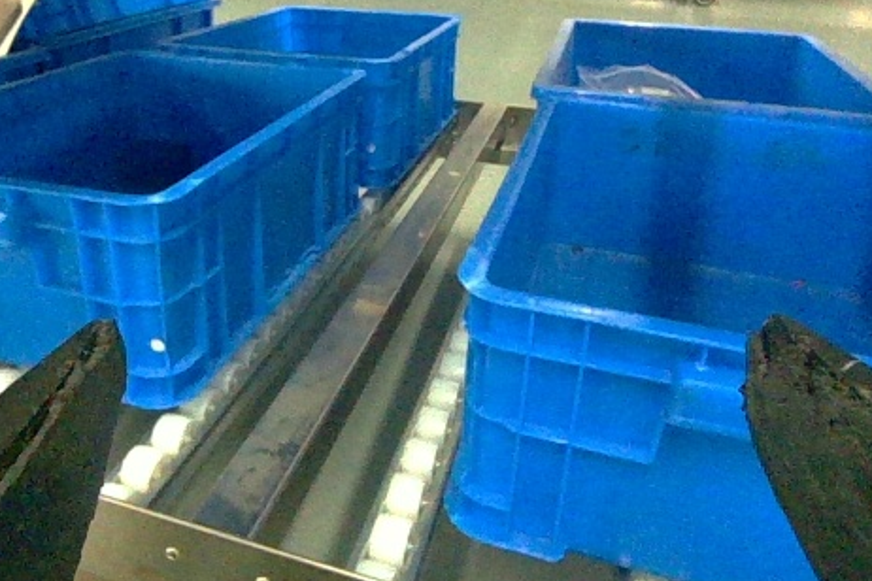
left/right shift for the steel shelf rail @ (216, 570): 9.2 cm left
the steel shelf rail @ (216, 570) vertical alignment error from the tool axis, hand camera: 33.1 cm down
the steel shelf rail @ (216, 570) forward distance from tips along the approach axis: 17.7 cm
